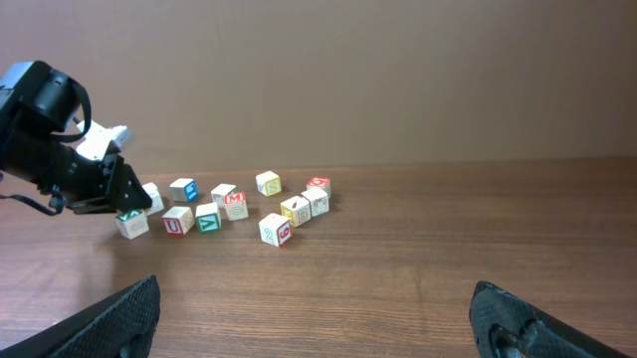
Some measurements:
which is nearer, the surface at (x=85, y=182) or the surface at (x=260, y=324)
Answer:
Looks like the surface at (x=260, y=324).
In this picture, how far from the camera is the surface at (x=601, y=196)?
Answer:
464 mm or so.
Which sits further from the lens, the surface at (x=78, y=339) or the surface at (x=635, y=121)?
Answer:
The surface at (x=635, y=121) is further away.
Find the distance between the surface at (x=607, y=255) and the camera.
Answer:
It's about 354 mm away.
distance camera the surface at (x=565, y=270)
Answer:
It's 338 mm away.
